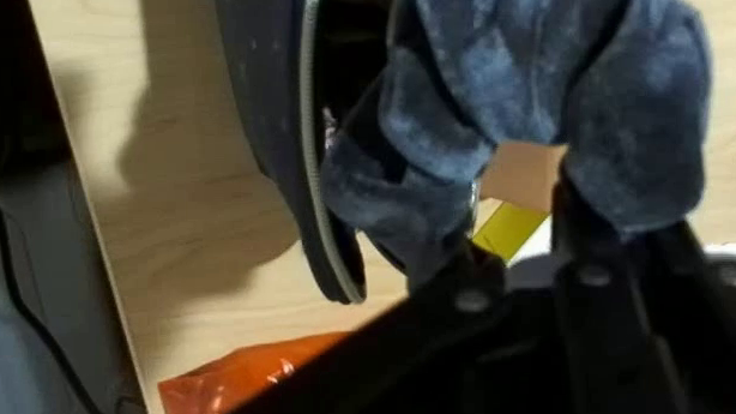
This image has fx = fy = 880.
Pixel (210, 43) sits 33.6 centimetres from the camera.
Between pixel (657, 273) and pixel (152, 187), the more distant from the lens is pixel (152, 187).
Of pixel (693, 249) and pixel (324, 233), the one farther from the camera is pixel (324, 233).
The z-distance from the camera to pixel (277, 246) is 38.9 centimetres.
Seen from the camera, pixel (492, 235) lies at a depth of 39.0 centimetres.
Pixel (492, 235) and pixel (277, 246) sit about 9.4 centimetres from each other.
